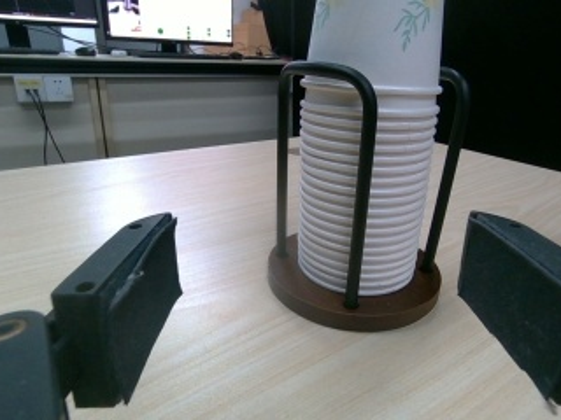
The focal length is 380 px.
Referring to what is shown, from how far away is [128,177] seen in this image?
1.362 feet

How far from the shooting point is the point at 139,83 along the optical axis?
4.973 feet

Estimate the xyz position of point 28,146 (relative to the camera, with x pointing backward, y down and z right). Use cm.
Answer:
(-134.6, -22.7, -89.3)

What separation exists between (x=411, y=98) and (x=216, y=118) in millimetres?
1677

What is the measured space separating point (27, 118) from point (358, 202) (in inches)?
58.80

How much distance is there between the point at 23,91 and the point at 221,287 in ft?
4.610

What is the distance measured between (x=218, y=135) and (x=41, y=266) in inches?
63.45

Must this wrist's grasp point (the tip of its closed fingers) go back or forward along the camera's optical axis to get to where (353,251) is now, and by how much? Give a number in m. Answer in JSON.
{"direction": "forward", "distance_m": 0.074}

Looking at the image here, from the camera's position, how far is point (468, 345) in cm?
19.2

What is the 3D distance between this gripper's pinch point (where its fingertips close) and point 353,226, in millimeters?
75

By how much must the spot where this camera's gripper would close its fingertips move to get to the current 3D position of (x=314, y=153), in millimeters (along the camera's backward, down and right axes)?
(-82, -37, 7)

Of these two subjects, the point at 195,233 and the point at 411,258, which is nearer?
the point at 411,258

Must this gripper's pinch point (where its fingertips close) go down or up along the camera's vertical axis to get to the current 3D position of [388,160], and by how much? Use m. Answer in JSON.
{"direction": "up", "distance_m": 0.031}

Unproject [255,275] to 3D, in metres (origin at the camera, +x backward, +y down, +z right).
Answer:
(-0.247, 0.043, -0.016)

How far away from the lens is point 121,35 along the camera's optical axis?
5.473ft

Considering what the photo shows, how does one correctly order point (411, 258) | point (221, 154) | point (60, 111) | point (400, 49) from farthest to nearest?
1. point (60, 111)
2. point (221, 154)
3. point (411, 258)
4. point (400, 49)

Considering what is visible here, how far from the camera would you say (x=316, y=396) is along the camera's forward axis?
161mm

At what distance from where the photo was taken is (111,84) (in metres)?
1.457

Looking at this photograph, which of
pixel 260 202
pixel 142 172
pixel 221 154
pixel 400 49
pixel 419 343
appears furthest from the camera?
pixel 221 154

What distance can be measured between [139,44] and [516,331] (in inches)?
77.98

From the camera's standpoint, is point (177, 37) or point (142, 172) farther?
point (177, 37)

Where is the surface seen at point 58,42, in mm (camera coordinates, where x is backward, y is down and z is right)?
(-1649, -729, -965)

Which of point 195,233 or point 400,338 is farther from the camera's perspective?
point 195,233

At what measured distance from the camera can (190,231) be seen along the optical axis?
30.0cm

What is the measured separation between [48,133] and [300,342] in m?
1.491

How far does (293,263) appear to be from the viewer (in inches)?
9.46

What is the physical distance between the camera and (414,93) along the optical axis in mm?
173
